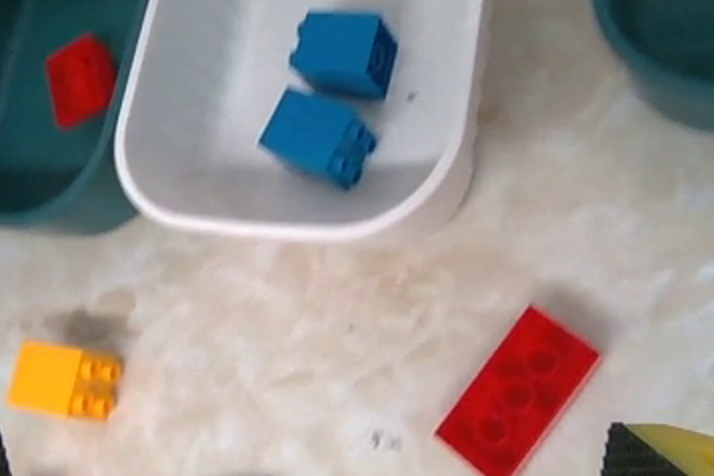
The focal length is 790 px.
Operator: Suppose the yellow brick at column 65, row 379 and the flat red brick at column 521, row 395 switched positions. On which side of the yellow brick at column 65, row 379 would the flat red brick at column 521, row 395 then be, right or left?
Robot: left
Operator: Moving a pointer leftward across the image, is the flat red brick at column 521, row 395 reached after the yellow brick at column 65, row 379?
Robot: no
